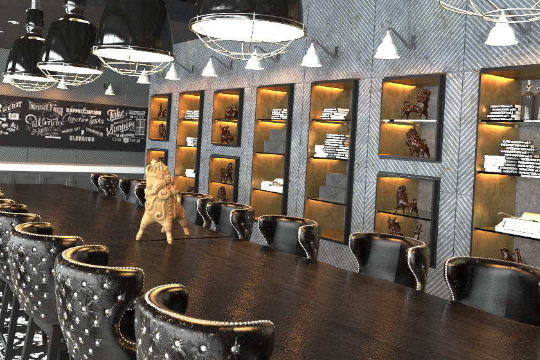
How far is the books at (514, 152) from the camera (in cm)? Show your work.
Edge pixels: (502, 153), (531, 151)
True size ≈ 25.1 cm
Size in the image = √((531 - 502)² + (153 - 151)²) = 29 px
Focal length ≈ 570 px
Distance from the camera = focal length · true size / size in the image = 570 · 25.1 / 29 = 493.3 cm
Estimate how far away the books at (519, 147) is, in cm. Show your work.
Edge pixels: (500, 146), (535, 148)
True size ≈ 29.9 cm
Size in the image = √((535 - 500)² + (148 - 146)²) = 35 px
Distance from the camera = focal length · true size / size in the image = 570 · 29.9 / 35 = 486.9 cm
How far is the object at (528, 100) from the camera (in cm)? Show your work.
Edge pixels: (528, 80), (528, 120)
True size ≈ 33.5 cm
Size in the image = 120 - 80 = 40 px
Distance from the camera = focal length · true size / size in the image = 570 · 33.5 / 40 = 477.4 cm
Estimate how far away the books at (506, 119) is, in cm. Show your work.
Edge pixels: (489, 119), (519, 119)
True size ≈ 25.9 cm
Size in the image = 519 - 489 = 30 px
Distance from the camera = focal length · true size / size in the image = 570 · 25.9 / 30 = 492.1 cm
